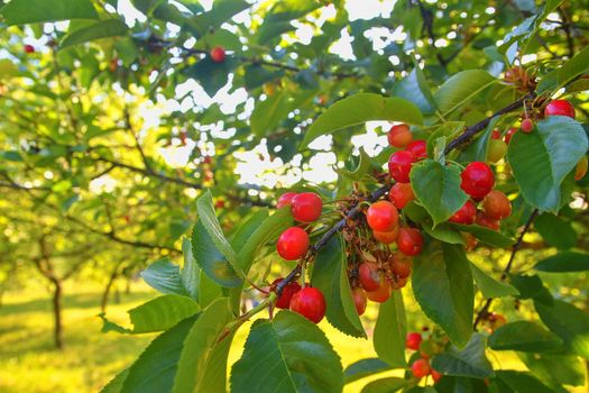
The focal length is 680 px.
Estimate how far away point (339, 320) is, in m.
0.405
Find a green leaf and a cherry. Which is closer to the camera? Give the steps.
Green leaf: at (361, 113), depth ≈ 43.8 cm
Cherry: at (309, 303), depth ≈ 36.7 cm
Compare the depths: 36.7 < 43.8
Answer: cherry
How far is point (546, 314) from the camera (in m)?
0.579
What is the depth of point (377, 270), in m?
0.392
